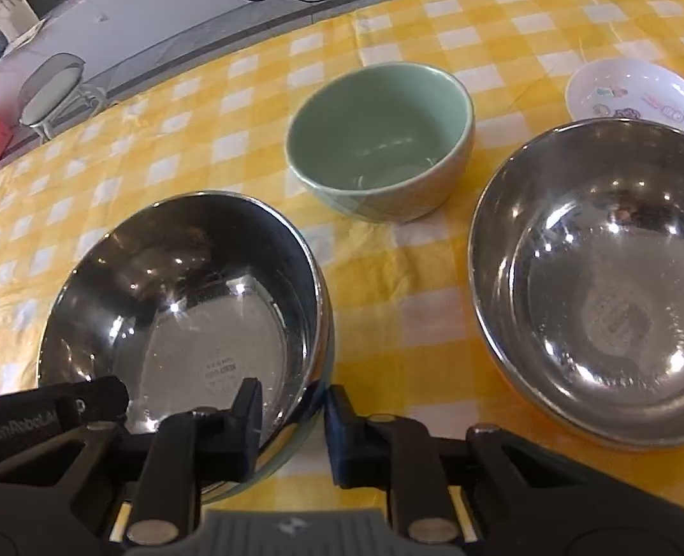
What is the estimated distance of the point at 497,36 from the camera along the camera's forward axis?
1.033 feet

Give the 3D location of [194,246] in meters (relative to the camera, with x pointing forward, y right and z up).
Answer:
(0.185, -0.059, 0.013)

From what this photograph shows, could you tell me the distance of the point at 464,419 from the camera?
195 mm

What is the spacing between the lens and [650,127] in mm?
154

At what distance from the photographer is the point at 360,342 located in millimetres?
229

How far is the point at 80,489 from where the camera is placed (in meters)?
0.060

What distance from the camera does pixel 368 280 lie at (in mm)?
245

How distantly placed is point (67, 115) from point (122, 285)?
1346 millimetres

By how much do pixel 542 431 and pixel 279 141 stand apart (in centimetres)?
25.0

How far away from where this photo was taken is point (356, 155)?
0.263 m

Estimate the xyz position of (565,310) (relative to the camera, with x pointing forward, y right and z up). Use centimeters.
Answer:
(16.8, 8.5, -1.2)

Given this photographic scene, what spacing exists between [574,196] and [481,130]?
0.119 m

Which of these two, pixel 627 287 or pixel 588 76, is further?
pixel 588 76

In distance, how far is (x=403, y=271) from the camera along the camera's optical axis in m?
0.242

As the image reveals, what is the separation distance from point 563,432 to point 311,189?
0.512 ft

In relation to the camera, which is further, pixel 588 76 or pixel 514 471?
pixel 588 76

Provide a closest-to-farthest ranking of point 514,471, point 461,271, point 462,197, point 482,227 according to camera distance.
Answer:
1. point 514,471
2. point 482,227
3. point 461,271
4. point 462,197

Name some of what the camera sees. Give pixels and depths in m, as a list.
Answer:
- green bowl (381,138): 0.263 m
- small white plate (640,101): 0.242 m
